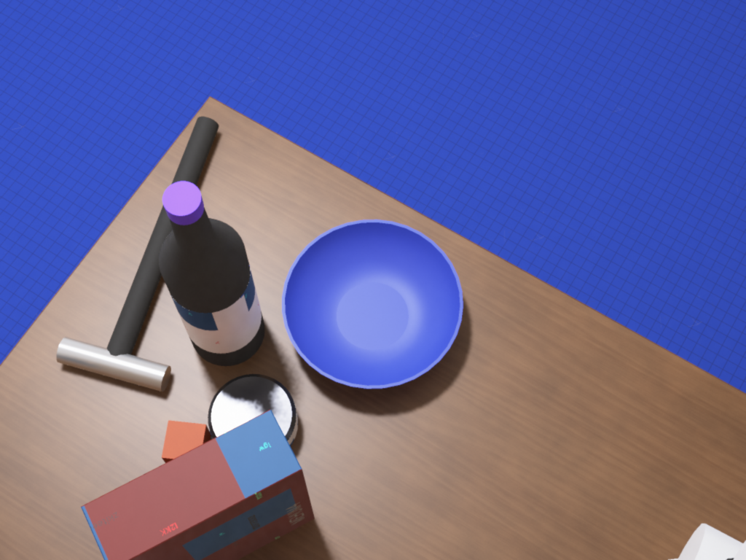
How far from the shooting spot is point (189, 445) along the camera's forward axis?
109.8cm

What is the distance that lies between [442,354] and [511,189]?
1.182 metres

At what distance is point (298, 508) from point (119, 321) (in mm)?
277

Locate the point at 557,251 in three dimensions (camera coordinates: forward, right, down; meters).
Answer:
(2.212, 0.352, -0.053)

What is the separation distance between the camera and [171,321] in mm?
1185

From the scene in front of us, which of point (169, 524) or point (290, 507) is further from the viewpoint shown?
point (290, 507)

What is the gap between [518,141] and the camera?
2.304 metres

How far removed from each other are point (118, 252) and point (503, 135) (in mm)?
1240

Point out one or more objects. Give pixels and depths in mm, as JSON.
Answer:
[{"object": "cube", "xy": [183, 438], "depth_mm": 1101}, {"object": "box", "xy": [207, 500], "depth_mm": 911}]

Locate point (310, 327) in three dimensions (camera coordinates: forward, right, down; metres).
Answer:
(1.167, -0.063, 0.047)

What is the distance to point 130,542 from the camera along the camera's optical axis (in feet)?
2.947

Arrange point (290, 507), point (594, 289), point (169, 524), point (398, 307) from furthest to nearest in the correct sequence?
point (594, 289)
point (398, 307)
point (290, 507)
point (169, 524)

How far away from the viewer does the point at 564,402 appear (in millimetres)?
1151

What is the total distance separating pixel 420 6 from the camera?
7.960ft

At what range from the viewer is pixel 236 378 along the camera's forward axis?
1.128 meters

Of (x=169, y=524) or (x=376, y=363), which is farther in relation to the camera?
(x=376, y=363)

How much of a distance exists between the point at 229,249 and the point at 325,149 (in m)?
1.333

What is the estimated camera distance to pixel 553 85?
7.718ft
